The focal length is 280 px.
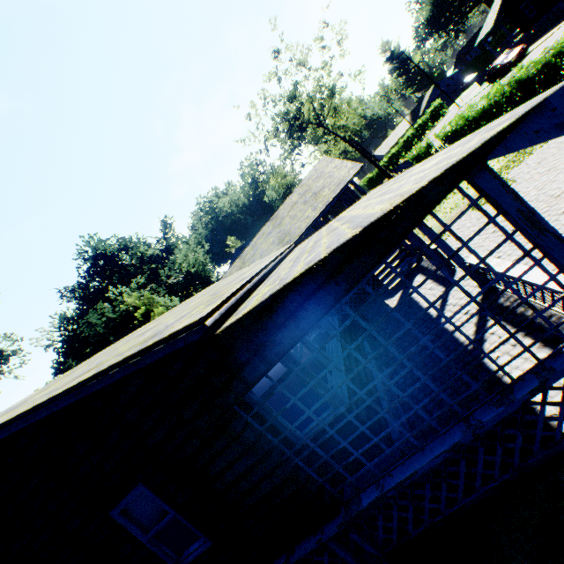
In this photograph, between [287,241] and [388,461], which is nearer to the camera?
[388,461]

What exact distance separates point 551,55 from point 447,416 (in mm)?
16222

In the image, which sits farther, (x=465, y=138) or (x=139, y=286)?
(x=139, y=286)

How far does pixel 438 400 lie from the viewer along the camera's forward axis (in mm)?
5746

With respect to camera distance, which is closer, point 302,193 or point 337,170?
point 337,170

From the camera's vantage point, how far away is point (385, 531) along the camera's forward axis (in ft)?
15.3

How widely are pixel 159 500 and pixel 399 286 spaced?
34.0 feet

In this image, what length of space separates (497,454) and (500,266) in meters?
3.54

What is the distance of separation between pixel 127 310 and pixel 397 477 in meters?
38.8

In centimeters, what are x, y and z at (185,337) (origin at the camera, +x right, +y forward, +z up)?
(-114, 333, -66)

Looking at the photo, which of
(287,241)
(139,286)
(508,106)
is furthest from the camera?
(139,286)

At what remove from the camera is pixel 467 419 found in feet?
12.0

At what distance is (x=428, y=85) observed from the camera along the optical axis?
249 ft

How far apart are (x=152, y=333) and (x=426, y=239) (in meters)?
12.6

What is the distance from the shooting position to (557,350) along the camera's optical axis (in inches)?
130

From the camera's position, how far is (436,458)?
366 centimetres

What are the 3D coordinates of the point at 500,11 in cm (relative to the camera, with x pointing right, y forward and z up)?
(2538, 3269, 3141)

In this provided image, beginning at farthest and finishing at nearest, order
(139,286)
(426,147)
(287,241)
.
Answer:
(139,286) → (426,147) → (287,241)

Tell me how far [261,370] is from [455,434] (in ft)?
8.78

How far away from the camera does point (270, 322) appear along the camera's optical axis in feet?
10.3

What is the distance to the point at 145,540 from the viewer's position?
492cm

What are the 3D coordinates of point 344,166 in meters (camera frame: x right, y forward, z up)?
(2.91, 13.22, 5.39)

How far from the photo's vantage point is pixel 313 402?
7895 mm
